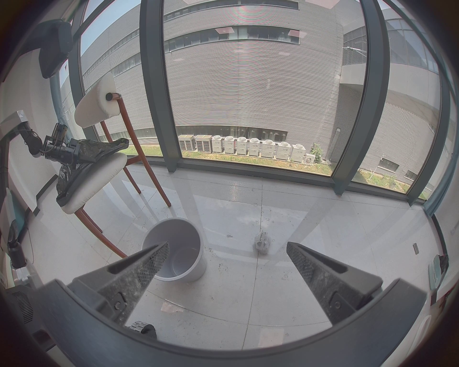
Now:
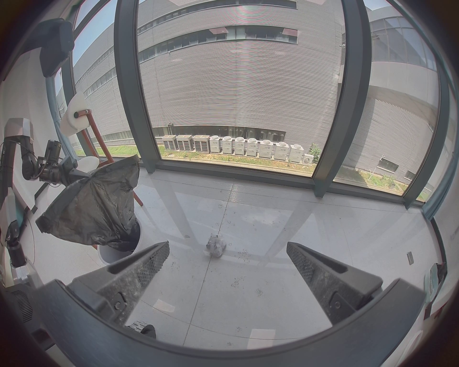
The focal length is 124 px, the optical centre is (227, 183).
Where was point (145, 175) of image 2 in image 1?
[166, 174]
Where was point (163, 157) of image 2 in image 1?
[182, 155]
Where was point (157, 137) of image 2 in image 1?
[180, 135]
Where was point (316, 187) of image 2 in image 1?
[336, 184]
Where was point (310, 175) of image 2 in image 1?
[330, 173]
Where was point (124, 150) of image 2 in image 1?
hidden
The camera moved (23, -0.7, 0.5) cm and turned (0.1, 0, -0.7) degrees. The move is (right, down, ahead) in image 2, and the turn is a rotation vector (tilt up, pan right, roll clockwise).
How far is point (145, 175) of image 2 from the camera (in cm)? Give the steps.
Same point in image 1: (166, 174)
Lens distortion: too large to triangulate
Depth ≈ 106.1 cm
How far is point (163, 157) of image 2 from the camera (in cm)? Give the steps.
Same point in image 1: (182, 155)
Lens distortion: too large to triangulate
Depth ≈ 112.8 cm
